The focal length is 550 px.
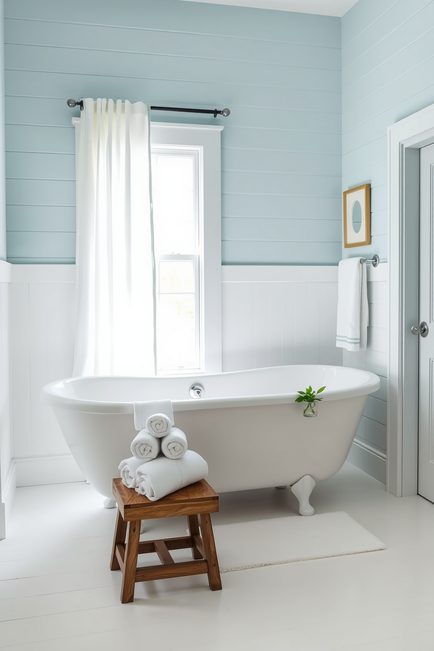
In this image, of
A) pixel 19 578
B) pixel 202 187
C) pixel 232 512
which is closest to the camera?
pixel 19 578

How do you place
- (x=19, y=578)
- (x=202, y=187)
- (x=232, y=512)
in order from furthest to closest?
(x=202, y=187) > (x=232, y=512) > (x=19, y=578)

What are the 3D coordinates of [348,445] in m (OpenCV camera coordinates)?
(0.69, 0.63, 2.88)

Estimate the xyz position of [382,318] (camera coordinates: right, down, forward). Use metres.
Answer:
(0.99, -0.04, 3.30)

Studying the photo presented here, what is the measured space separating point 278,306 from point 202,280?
0.55 meters

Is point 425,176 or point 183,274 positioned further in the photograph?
point 183,274

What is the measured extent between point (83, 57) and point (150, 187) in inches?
33.9

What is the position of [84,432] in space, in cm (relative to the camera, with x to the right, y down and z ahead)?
(-60, 49, 251)

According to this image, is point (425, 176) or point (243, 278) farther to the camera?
point (243, 278)

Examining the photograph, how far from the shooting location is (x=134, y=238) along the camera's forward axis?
3.27 metres

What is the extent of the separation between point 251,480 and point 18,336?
63.7 inches

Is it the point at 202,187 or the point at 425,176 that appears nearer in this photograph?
the point at 425,176

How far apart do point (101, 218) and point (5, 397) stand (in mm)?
1153

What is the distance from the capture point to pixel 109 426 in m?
2.48

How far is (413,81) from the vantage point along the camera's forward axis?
2.91m

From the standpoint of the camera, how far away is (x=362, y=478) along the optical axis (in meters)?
3.36

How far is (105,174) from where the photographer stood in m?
3.22

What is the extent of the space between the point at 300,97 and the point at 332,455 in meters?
2.35

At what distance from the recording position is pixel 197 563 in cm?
211

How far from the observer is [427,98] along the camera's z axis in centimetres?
279

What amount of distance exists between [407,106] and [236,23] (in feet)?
4.25

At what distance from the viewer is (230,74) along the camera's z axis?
3.53 meters

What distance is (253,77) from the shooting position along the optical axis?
358 cm
